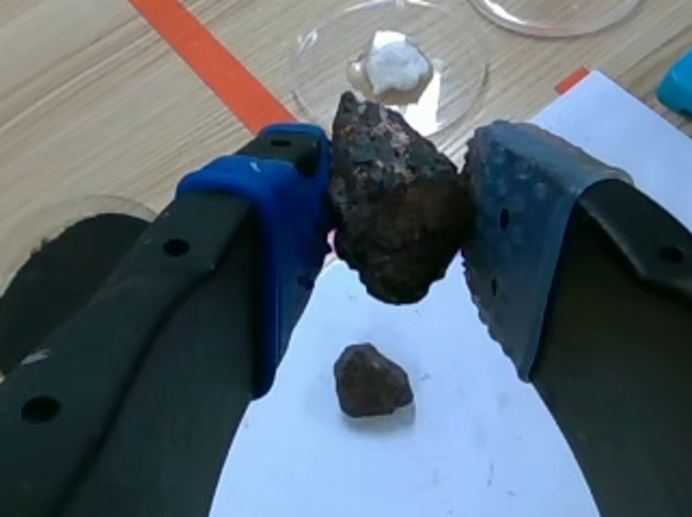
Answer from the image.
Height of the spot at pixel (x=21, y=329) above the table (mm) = 0
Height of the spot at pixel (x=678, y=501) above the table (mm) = 205
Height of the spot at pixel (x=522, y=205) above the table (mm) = 200
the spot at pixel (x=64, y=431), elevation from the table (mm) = 235
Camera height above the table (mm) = 304
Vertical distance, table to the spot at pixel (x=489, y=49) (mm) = 0
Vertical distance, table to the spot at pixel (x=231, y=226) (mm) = 216
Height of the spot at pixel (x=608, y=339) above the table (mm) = 205
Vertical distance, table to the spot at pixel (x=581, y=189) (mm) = 211
